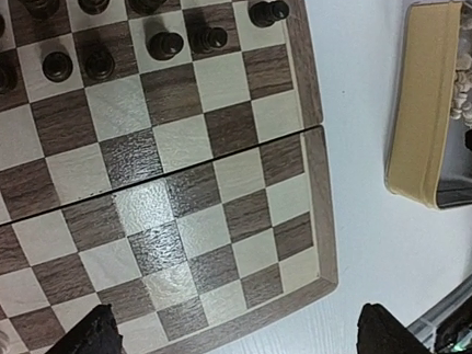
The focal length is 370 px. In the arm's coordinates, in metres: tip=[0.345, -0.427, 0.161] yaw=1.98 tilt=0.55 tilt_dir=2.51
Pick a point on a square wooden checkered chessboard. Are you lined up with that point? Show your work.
Square wooden checkered chessboard: pixel (153, 174)
Where the gripper would land: (136, 195)
Offset right in the picture ≈ 0.011 m
Offset up in the picture ≈ 0.010 m
Picture right, in the arm's axes = (cos(yaw), sin(yaw)) = (cos(1.98), sin(1.98)) = (-0.398, 0.917)
Picture up, in the arm's axes = (-sin(yaw), cos(yaw)) = (-0.917, -0.398)
Move = offset right · picture right + offset up · picture up = 0.011 · (-0.398, 0.917) + 0.010 · (-0.917, -0.398) = (-0.014, 0.006) m
Goal = tip + move = (0.345, -0.427) + (-0.014, 0.006) = (0.331, -0.421) m
Length of the move = √((-0.014)² + 0.006²) = 0.015 m
Lined up (within 0.02 m)? 0.015 < 0.02, so yes
